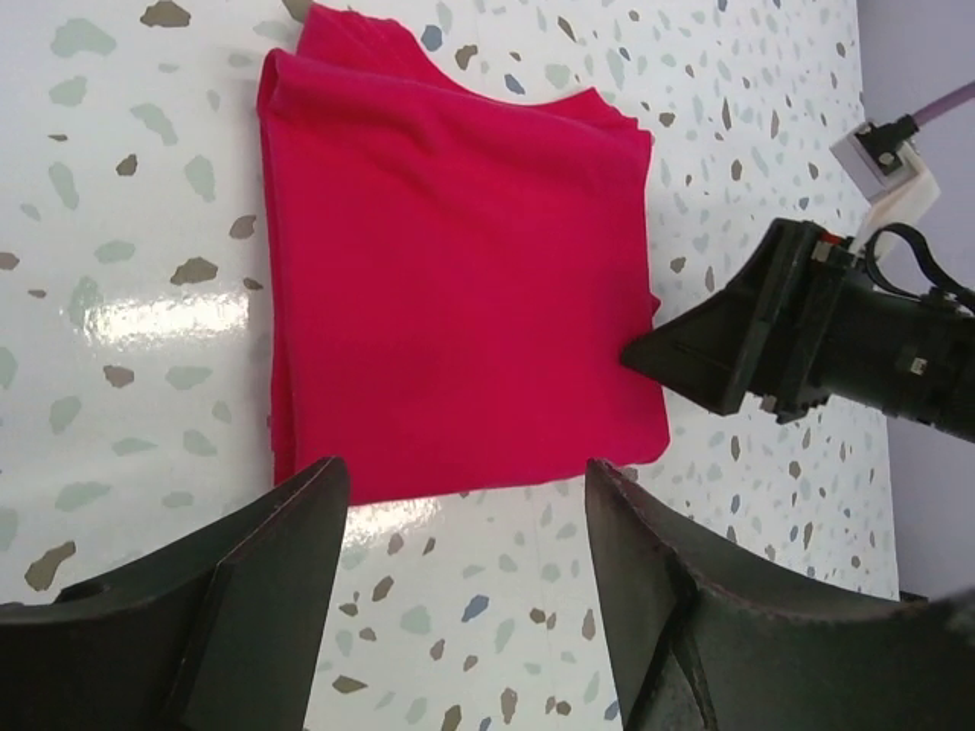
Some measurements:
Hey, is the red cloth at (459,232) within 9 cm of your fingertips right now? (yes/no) no
